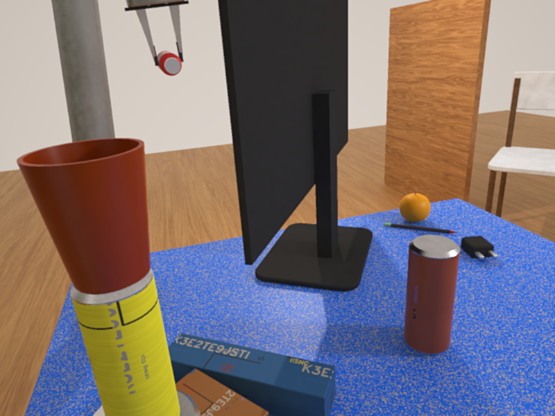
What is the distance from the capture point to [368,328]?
1.746 ft

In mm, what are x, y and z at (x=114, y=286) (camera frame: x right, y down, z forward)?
(-102, 49, 257)

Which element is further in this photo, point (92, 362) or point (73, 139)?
point (73, 139)

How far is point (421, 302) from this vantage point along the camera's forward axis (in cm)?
45.7

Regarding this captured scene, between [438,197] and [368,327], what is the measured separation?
224.8cm

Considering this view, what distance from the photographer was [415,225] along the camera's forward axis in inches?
32.14

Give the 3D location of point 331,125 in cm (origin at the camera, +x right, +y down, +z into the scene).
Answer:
(8.3, -12.6, 62.6)

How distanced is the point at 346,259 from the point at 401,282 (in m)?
0.098

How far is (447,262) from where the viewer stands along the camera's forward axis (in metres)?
0.432

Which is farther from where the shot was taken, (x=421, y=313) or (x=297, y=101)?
(x=297, y=101)

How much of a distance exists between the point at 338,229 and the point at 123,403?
0.571 metres

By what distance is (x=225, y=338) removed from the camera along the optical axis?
0.531m

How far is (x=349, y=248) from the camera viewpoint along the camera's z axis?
2.366 ft

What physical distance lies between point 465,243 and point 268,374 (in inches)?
17.53

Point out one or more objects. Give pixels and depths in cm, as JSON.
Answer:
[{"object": "can", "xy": [431, 293], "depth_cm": 44.7}, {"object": "monitor", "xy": [291, 136], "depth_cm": 52.4}, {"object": "box", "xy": [259, 375], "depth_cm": 41.2}, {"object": "charger", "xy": [477, 247], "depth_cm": 67.3}]

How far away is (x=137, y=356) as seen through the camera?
0.901 ft

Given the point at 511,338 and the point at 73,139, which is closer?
the point at 511,338

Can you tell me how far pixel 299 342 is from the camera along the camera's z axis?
0.514 metres
